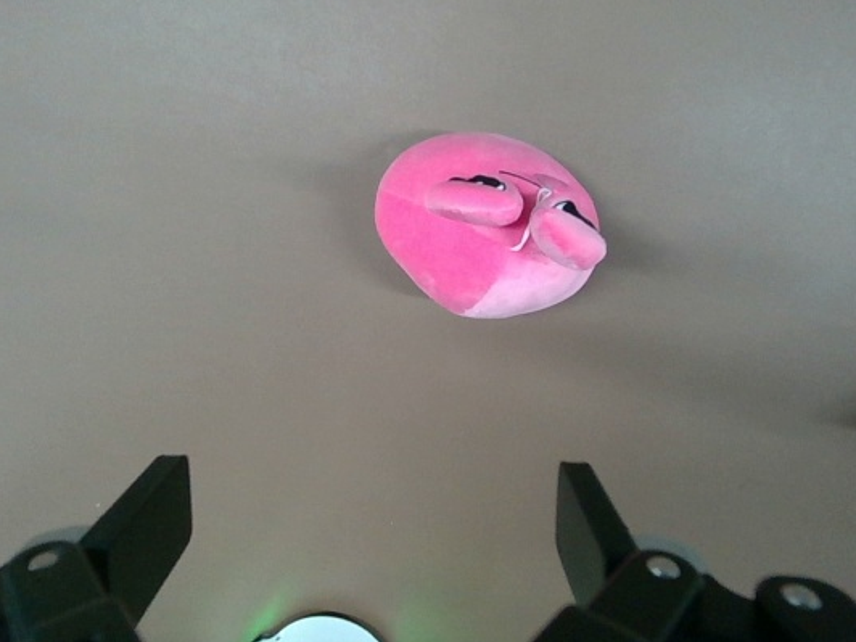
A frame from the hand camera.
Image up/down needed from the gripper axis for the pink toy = up
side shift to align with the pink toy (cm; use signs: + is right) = 6
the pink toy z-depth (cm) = 43
